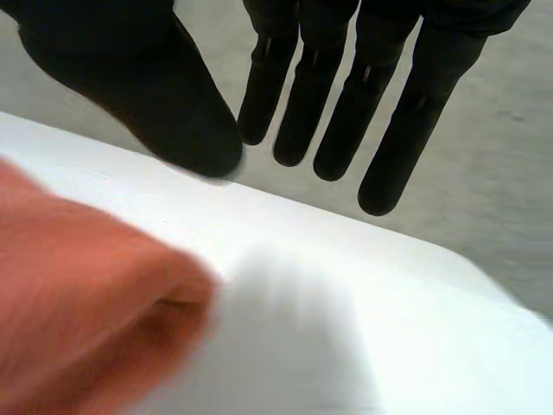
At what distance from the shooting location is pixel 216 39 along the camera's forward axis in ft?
1.64

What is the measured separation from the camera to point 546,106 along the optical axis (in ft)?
1.53

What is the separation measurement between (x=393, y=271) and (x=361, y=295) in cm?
9.4

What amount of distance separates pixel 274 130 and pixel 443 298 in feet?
1.07

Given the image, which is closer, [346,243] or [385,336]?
[385,336]

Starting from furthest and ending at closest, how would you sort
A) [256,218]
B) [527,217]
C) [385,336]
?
1. [527,217]
2. [256,218]
3. [385,336]

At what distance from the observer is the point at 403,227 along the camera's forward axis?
20.99 inches

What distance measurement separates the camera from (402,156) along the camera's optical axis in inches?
5.06

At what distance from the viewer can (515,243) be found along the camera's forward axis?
518 millimetres

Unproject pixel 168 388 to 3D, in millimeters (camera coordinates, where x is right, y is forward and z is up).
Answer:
(-46, 147, -80)

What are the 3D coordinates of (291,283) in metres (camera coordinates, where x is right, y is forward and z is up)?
(0.014, 0.267, -0.061)

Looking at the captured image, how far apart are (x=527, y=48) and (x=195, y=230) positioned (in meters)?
0.49

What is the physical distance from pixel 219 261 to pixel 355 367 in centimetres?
12.5

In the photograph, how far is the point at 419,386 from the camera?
0.629 feet

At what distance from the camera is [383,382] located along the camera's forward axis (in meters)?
0.19

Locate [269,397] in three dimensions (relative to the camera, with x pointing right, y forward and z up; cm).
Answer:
(-0.2, 15.7, -8.9)

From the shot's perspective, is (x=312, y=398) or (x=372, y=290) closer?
(x=312, y=398)

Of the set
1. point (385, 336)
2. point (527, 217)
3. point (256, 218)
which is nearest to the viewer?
point (385, 336)

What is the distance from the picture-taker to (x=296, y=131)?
0.513 ft

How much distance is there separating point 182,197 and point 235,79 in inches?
8.71

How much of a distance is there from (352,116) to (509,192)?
18.86 inches

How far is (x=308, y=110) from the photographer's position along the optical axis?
0.15 meters

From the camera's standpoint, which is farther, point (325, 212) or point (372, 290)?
point (325, 212)
